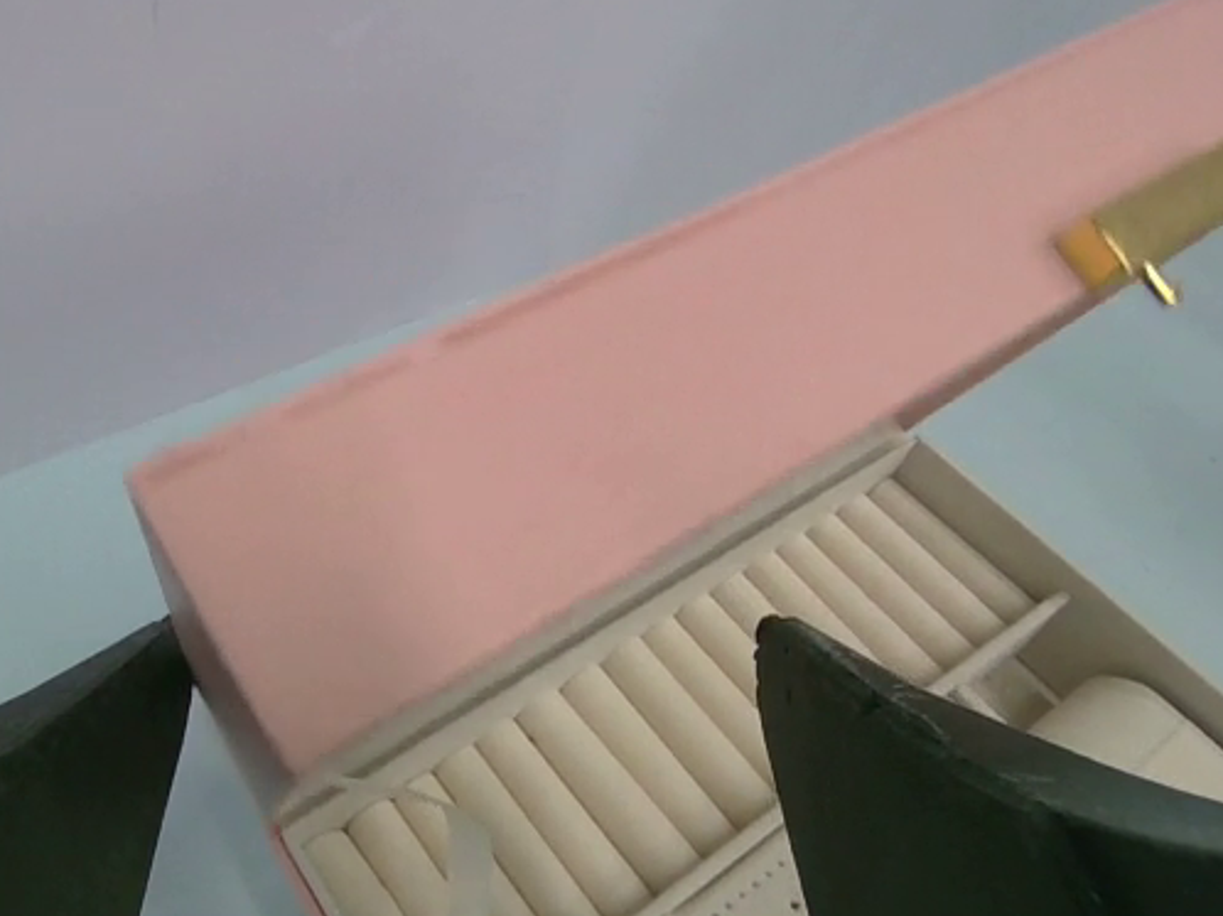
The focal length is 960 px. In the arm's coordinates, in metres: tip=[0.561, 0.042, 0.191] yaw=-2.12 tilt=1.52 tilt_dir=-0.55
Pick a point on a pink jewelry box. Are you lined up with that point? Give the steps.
Pink jewelry box: pixel (561, 681)
Where the gripper would land if it went straight down: (471, 854)
Gap right in the picture ≈ 0.023 m
Gap up in the picture ≈ 0.046 m
Picture right, in the arm's axes = (cos(yaw), sin(yaw)) = (cos(-2.12), sin(-2.12)) = (-0.522, -0.853)
Picture up, in the arm's axes = (-sin(yaw), cos(yaw)) = (0.853, -0.522)
Move = gap right × picture right + gap up × picture up = 0.023 × (-0.522, -0.853) + 0.046 × (0.853, -0.522) = (0.027, -0.044) m
Target = tip + move = (0.561, 0.042) + (0.027, -0.044) = (0.588, -0.002) m
Length of the move = √(0.027² + (-0.044)²) = 0.052 m
Lined up (within 0.02 m)? 0.052 ≥ 0.02, so no
